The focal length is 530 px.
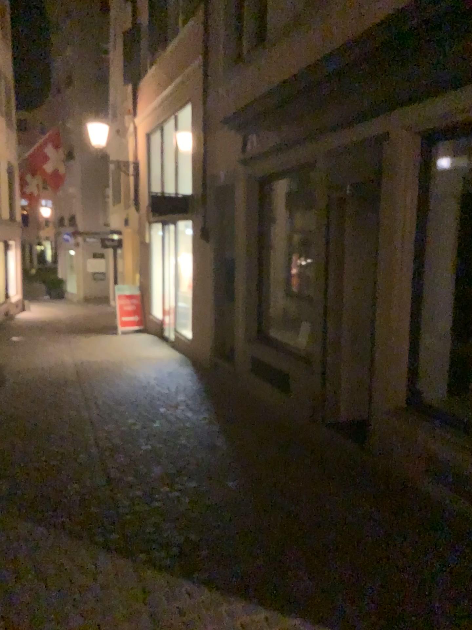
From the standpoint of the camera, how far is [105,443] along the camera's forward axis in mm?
4715

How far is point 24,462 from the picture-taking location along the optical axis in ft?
13.8

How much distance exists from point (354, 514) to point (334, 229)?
8.37 feet

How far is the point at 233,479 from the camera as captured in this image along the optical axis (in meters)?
3.87

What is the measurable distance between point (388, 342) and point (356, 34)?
226 centimetres

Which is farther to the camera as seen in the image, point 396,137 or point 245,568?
point 396,137

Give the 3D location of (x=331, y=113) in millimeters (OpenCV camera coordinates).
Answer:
(824, -1655, 4508)

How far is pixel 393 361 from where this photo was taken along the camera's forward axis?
13.1 feet

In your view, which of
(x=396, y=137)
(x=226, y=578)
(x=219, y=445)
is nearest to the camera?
(x=226, y=578)

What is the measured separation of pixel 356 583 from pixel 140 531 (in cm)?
130

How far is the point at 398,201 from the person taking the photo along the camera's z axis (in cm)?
386

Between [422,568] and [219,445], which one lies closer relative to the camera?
[422,568]

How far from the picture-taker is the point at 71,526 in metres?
3.23

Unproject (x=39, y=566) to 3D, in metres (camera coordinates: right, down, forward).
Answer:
(-1.03, 1.36, 2.80)

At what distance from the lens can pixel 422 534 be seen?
304 cm

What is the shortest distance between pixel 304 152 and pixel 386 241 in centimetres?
142

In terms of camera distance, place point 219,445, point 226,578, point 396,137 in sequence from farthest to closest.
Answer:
point 219,445
point 396,137
point 226,578

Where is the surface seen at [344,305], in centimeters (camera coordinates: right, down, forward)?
(103, -3, 499)

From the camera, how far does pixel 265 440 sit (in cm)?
471

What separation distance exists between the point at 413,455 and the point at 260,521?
1.22 meters

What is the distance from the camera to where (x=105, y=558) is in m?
2.89

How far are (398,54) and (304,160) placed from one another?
4.60 feet
